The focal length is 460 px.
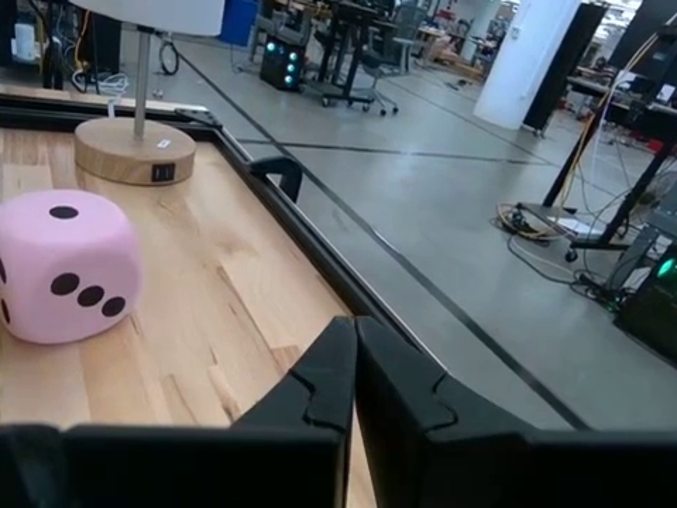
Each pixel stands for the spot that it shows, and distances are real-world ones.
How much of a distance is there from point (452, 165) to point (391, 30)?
64.43 inches

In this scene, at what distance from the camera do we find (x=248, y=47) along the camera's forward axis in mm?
5532

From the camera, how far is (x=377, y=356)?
0.08m

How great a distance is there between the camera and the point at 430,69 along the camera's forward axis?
605.7 centimetres

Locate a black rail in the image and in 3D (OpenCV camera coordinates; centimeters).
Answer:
(313, 246), at (-2.7, -0.8, 48.1)

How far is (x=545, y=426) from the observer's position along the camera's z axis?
66.23 inches

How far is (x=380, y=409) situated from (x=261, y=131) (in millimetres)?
3665

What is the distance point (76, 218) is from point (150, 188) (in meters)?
0.24

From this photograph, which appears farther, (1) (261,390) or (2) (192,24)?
(2) (192,24)

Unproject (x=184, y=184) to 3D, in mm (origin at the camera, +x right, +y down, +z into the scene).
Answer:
(-188, -85, 547)

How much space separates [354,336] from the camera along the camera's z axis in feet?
0.30

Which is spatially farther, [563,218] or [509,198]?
[509,198]

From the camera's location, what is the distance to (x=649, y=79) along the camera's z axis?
8.428 ft

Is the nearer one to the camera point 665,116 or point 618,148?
point 665,116

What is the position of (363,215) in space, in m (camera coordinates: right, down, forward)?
(0.143, -0.231, 2.762)

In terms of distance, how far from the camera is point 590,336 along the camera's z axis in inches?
91.23

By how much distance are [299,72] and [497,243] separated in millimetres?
2907

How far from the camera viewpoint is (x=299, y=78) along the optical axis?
4791 mm

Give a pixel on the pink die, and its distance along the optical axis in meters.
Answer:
(59,265), 0.260 meters
